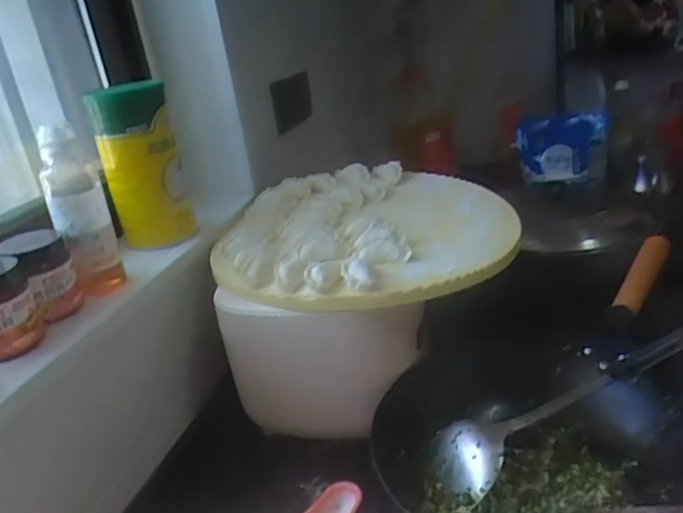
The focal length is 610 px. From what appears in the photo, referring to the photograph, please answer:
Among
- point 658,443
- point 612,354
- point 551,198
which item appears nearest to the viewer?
point 658,443

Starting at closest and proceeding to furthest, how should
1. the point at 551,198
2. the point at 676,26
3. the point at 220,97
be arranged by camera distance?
the point at 220,97
the point at 551,198
the point at 676,26

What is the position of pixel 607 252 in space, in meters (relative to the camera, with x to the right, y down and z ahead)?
(0.397, -0.007, 0.911)

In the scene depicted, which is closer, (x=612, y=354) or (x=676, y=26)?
(x=612, y=354)

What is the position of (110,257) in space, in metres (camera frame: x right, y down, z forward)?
(-0.263, 0.001, 0.695)

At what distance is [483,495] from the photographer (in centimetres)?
58.2

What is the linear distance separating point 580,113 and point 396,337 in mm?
988

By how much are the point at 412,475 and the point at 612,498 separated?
0.19 metres

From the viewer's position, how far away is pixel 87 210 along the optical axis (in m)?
0.68

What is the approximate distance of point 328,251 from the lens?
2.357 ft

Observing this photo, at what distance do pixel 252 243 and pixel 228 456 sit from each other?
0.28m

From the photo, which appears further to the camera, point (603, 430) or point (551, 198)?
point (551, 198)

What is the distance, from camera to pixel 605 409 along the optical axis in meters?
0.66

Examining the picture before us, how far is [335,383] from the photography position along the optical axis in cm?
69.9

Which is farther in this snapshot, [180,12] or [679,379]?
[180,12]

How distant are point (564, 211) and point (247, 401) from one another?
0.62 metres

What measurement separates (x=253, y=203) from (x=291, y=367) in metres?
0.32

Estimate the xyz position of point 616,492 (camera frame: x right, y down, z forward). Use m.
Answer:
(0.272, 0.234, 0.605)

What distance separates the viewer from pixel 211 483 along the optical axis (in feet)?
2.60

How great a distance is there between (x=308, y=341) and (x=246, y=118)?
70.1cm

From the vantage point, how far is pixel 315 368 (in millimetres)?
691

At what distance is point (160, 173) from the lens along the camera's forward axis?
77.6 cm

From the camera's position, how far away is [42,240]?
27.06 inches
